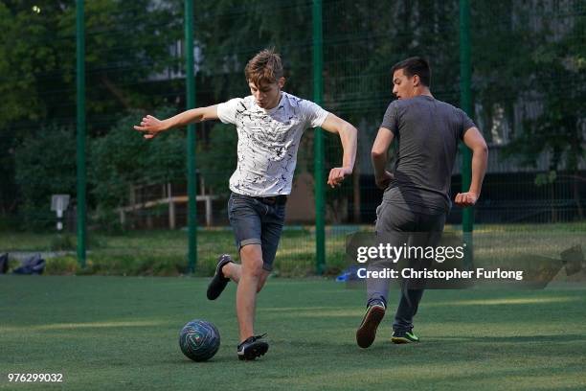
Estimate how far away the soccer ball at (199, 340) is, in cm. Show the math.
Opposite edges: (199, 319), (199, 362)
Real size ≈ 25.6 cm
Size in pixels = 362 − 319 = 43 px
Focal length ≈ 1130 px
Depth = focal length × real size ÷ size in pixels = 1130 × 25.6 ÷ 43 = 672.7 cm
